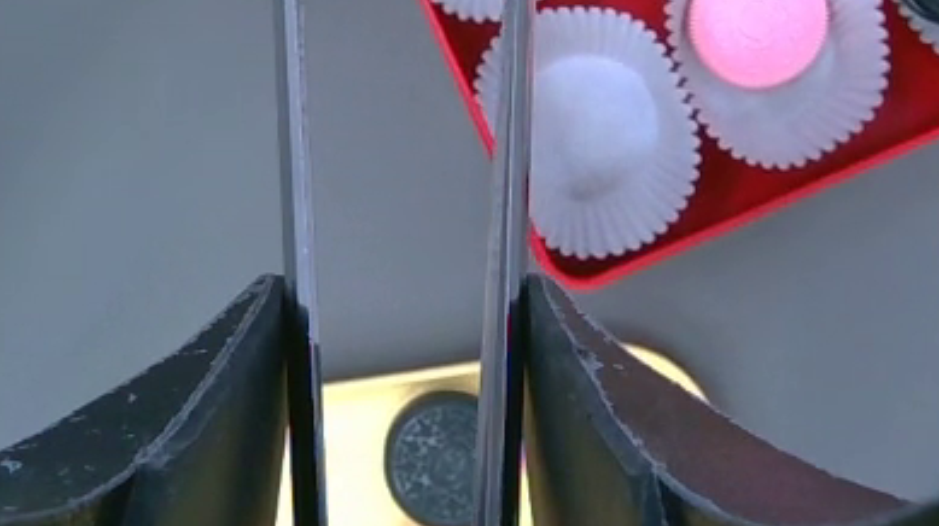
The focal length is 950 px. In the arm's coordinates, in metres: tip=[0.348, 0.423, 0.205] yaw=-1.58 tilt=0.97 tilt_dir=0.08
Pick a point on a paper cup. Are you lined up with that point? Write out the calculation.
Paper cup: at (785, 124)
Spot straight below the gripper: (480, 273)
Offset right in the image: about 0.098 m
Offset up in the image: about 0.049 m
Image right, in the arm's axes = (cos(yaw), sin(yaw)) = (cos(-1.58), sin(-1.58)) = (-0.009, -1.000)
Image up, in the arm's axes = (-sin(yaw), cos(yaw)) = (1.000, -0.009)
Move = offset right * image right + offset up * image up = 0.098 * (-0.009, -1.000) + 0.049 * (1.000, -0.009) = (0.048, -0.098) m
Target = tip + move = (0.348, 0.423) + (0.048, -0.098) = (0.396, 0.325) m
Distance to move = sqrt(0.048^2 + (-0.098)^2) = 0.109 m
Lined up (within 0.02 m)? 0.109 >= 0.02, so no
